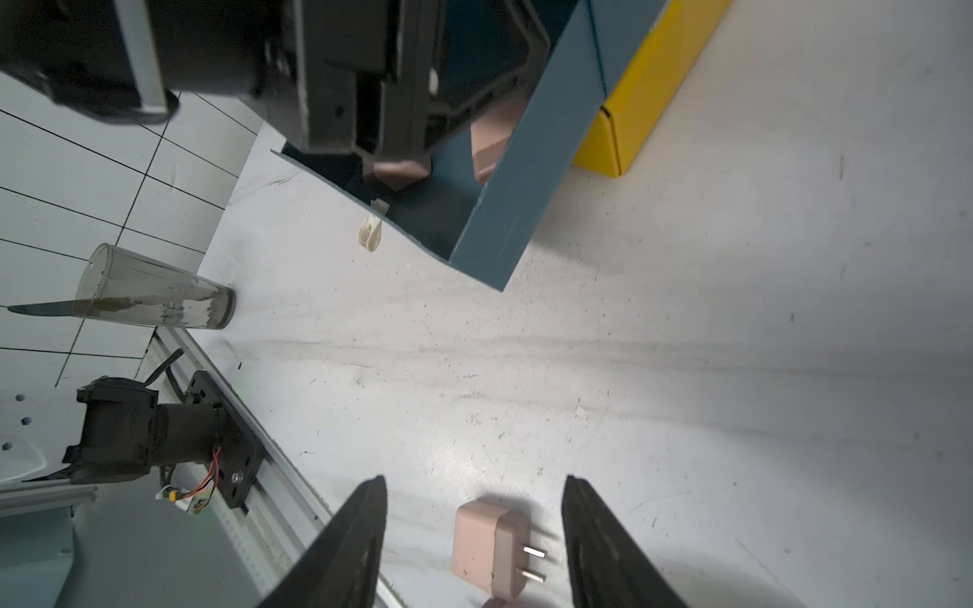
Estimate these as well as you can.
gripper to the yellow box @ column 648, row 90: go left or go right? Pretty sure it's right.
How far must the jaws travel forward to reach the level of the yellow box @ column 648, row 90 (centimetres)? That'd be 19.0 centimetres.
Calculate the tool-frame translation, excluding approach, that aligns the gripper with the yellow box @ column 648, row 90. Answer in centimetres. It's 11.0 centimetres right and 10.5 centimetres up.
